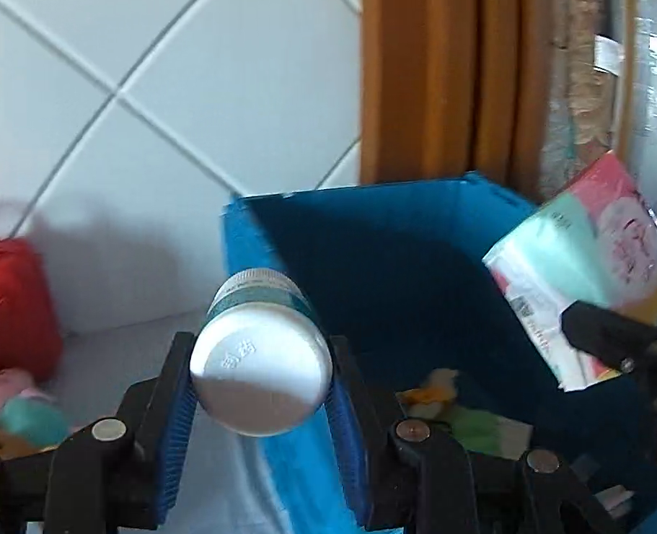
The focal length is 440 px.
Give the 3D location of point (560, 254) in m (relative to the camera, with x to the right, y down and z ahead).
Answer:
(0.100, -0.003, 0.172)

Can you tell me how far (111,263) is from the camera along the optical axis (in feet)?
2.265

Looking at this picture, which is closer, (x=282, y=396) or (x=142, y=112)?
(x=282, y=396)

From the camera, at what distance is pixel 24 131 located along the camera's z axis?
52.3 cm

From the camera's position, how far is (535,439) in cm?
57.3

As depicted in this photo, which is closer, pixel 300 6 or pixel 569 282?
pixel 569 282

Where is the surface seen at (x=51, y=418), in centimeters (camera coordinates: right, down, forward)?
(-34.5, 20.6, 46.6)

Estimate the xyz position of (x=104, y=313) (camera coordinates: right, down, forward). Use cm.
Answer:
(-39.6, 9.0, 72.1)

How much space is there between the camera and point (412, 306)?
73.6cm

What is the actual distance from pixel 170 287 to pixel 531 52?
32.79 inches

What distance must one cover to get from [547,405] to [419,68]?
57.5 centimetres

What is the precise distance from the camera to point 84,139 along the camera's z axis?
581 mm

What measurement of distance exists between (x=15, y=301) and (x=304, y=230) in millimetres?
425

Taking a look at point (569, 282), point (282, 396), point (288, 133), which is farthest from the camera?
point (288, 133)

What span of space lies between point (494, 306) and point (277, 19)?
580 millimetres

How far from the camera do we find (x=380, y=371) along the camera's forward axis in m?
0.717

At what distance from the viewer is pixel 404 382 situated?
0.695 m

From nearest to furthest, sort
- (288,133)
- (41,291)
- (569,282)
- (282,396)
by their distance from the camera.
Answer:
(282,396), (569,282), (41,291), (288,133)

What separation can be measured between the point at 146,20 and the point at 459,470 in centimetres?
69.5

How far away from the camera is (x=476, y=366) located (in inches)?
27.28

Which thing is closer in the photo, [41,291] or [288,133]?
[41,291]

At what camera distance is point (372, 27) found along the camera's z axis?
0.661 meters

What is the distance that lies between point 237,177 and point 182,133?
0.127 metres
